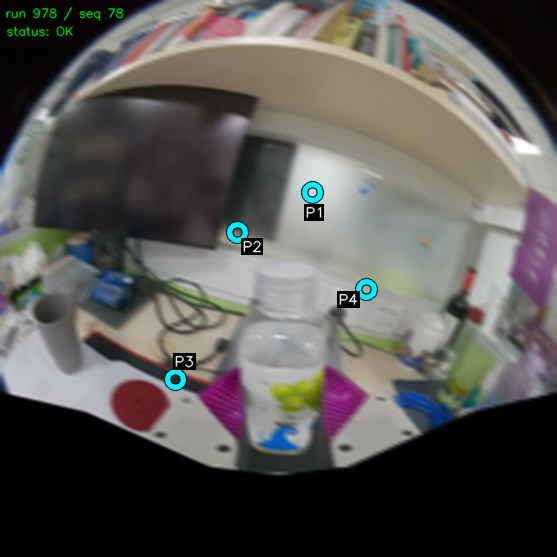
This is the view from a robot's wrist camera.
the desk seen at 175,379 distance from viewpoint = 27.2 cm.
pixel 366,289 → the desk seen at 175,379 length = 42.1 cm.
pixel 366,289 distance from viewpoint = 46.5 cm.
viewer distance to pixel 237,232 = 46.7 cm.
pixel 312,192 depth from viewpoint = 43.2 cm.
